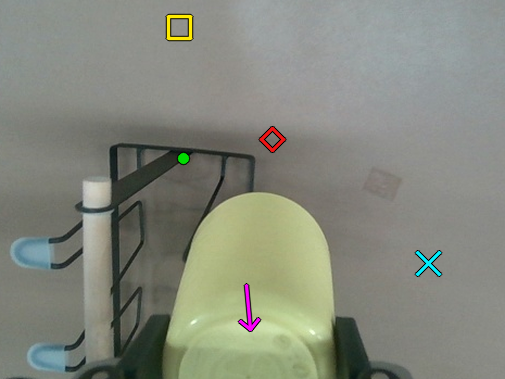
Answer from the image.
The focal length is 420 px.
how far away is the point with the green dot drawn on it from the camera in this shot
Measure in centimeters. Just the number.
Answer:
35.9
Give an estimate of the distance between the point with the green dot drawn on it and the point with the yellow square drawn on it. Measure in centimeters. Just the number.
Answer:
11.2
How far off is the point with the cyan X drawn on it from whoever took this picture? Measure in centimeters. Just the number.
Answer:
38.7
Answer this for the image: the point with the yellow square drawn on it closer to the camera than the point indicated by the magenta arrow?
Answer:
no
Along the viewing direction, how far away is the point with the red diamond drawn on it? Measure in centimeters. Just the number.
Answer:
37.7
